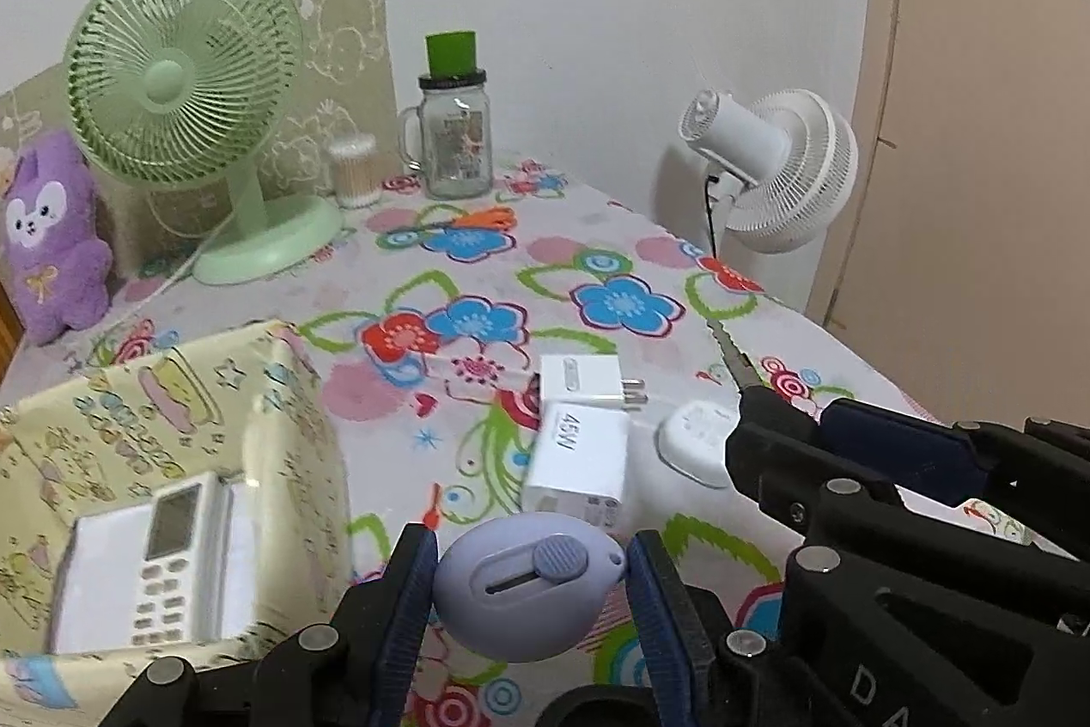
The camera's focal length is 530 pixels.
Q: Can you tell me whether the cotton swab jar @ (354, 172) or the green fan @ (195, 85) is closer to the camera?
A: green fan
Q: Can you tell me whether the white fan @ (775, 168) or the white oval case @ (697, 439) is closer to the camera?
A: white oval case
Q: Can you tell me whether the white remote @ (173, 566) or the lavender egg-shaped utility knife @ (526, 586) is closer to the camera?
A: lavender egg-shaped utility knife
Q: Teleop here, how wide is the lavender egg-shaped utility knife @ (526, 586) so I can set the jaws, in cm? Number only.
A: 4
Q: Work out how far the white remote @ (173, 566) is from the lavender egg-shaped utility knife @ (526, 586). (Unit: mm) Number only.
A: 188
